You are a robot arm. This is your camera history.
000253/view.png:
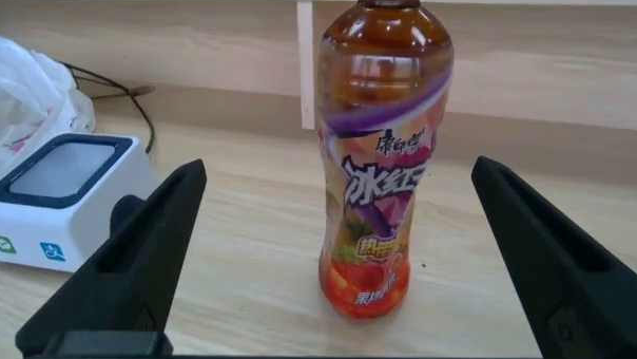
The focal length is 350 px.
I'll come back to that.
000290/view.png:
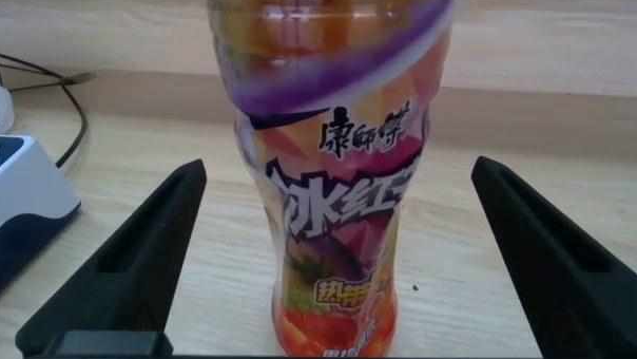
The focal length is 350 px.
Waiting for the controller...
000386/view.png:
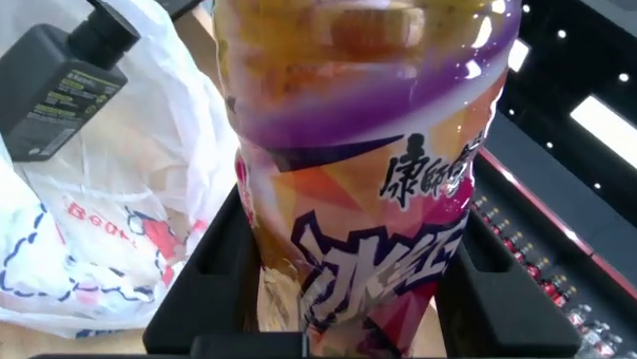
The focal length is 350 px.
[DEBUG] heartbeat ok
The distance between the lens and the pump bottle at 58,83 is 22.3 cm.
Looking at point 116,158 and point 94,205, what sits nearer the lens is point 94,205.
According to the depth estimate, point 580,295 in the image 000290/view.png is 7.1 cm from the camera.
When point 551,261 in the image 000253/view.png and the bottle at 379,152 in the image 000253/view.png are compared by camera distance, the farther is the bottle at 379,152 in the image 000253/view.png.
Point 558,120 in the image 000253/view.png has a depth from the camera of 42.9 cm.
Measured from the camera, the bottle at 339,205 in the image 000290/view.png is 9.4 cm away.
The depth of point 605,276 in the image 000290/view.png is 7.3 cm.
